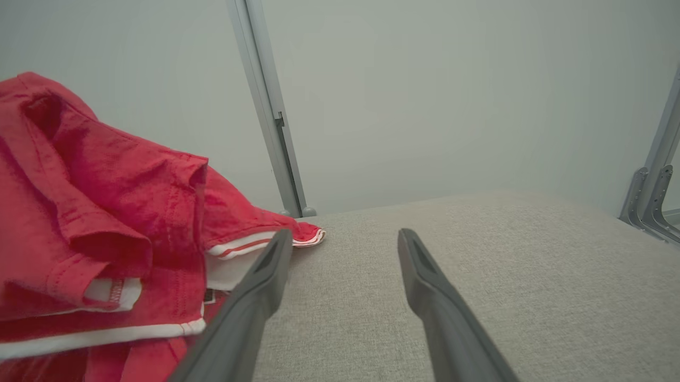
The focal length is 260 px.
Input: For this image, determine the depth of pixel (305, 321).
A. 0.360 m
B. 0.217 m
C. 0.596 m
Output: B. 0.217 m
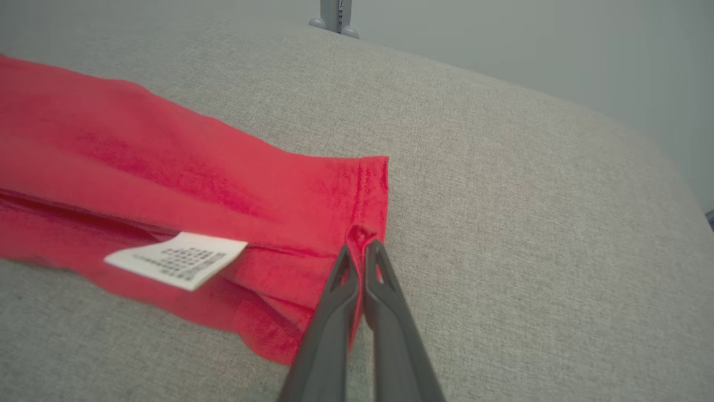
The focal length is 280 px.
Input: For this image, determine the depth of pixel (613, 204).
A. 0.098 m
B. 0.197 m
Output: B. 0.197 m
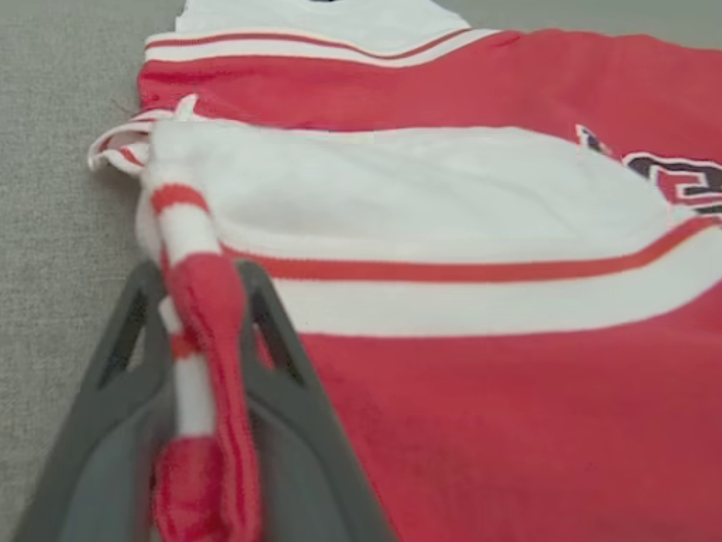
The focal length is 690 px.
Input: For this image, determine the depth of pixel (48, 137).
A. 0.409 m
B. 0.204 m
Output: B. 0.204 m
